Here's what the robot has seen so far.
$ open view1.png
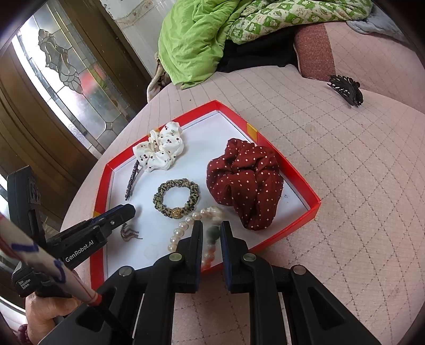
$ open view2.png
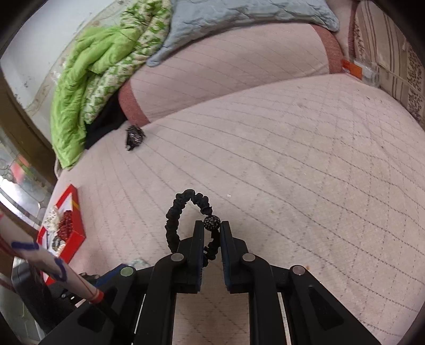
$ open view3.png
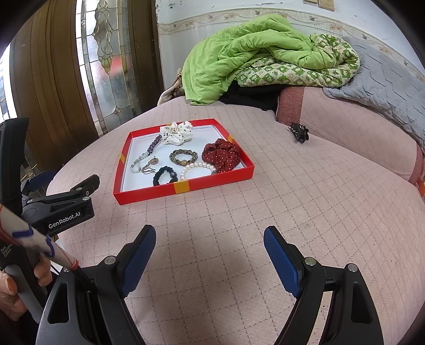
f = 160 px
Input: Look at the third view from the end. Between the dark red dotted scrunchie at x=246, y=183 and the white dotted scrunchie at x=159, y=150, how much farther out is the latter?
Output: Roughly 10.0cm
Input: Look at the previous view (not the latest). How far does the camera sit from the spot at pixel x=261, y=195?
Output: Roughly 19.0cm
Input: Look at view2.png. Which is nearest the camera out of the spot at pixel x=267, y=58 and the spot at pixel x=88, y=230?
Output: The spot at pixel x=88, y=230
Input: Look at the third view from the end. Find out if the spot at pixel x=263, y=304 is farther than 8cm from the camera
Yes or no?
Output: No
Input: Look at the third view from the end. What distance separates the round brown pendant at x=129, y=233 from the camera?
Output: Roughly 19.1cm
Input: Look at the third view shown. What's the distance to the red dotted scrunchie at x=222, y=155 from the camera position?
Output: Roughly 31.1cm
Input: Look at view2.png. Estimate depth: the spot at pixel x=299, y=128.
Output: Roughly 22.9cm
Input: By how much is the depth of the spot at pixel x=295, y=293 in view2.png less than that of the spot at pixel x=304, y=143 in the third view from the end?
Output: 13.5cm
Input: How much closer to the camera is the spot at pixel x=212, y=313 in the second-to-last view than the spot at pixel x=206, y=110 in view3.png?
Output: 47.9cm
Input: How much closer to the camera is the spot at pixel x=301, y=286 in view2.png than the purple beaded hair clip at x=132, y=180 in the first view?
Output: 18.7cm
